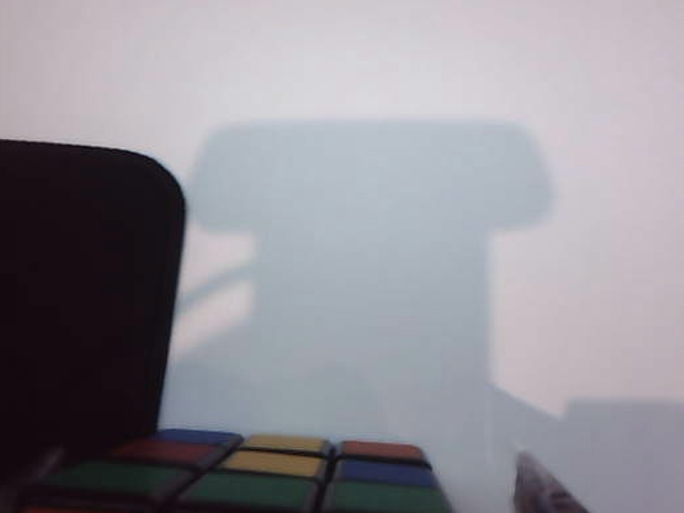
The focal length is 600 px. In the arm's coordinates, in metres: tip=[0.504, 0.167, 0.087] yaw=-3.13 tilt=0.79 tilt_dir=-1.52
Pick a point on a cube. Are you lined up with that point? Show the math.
Cube: at (244, 485)
Spot straight below the gripper: (286, 452)
Error right in the picture ~ -0.005 m
Error up in the picture ~ -0.004 m
Picture right, in the arm's axes = (cos(yaw), sin(yaw)) = (cos(-3.13), sin(-3.13)) = (-1.000, -0.012)
Picture up, in the arm's axes = (-sin(yaw), cos(yaw)) = (0.012, -1.000)
Move = error right * picture right + error up * picture up = -0.005 * (-1.000, -0.012) + (-0.004) * (0.012, -1.000) = (0.005, 0.004) m
Target = tip + move = (0.504, 0.167) + (0.005, 0.004) = (0.509, 0.171) m
Distance to move = sqrt(0.005**2 + 0.004**2) = 0.006 m
Lined up (within 0.02 m)? 0.006 < 0.02, so yes
